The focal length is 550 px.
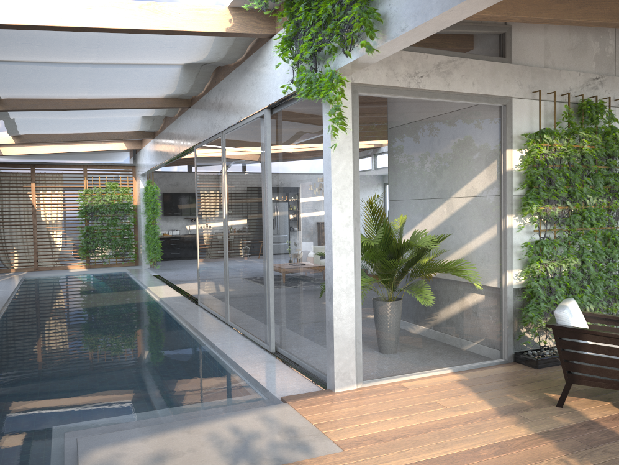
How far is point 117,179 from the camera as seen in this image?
22252mm

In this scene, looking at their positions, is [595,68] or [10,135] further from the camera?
[10,135]

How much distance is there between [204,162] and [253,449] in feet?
19.4

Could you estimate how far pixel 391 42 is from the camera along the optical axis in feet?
12.5

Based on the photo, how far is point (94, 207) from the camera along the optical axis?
1636cm

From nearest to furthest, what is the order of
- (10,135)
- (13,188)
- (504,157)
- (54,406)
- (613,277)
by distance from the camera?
(54,406)
(504,157)
(613,277)
(10,135)
(13,188)

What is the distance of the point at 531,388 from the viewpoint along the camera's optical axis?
15.5 feet

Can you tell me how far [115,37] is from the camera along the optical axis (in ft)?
19.2

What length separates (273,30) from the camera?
578cm

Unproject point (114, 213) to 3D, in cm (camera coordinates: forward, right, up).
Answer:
(1658, -587, 57)

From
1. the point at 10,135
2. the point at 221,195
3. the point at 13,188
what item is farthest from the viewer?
the point at 13,188

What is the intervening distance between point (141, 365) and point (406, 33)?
441 centimetres

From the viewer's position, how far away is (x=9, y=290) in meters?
11.7

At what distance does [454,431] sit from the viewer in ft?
12.7

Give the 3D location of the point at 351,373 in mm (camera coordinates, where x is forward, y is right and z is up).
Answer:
(4789, 362, -1228)

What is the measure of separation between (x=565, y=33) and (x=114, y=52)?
4884 mm

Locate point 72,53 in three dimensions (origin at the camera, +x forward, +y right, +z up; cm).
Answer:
(607, -262, 197)

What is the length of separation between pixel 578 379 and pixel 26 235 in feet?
50.9

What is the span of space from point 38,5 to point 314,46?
8.29 feet

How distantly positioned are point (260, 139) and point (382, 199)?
2.00 m

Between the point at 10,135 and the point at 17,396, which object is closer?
the point at 17,396

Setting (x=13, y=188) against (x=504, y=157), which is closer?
(x=504, y=157)

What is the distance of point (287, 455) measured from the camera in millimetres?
3530
